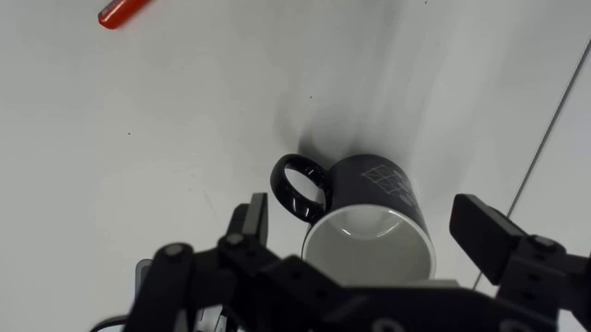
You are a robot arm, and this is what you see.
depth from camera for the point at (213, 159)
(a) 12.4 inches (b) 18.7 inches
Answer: a
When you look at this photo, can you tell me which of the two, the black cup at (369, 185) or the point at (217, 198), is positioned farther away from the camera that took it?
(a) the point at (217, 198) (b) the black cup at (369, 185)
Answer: a
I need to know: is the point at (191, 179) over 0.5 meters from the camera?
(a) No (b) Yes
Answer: a
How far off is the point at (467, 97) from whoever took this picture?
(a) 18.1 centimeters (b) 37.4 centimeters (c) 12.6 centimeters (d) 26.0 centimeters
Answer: d
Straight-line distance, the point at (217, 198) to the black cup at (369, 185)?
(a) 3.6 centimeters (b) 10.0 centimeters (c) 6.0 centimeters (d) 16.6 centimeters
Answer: d
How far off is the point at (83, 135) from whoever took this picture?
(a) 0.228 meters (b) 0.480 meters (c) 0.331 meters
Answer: c
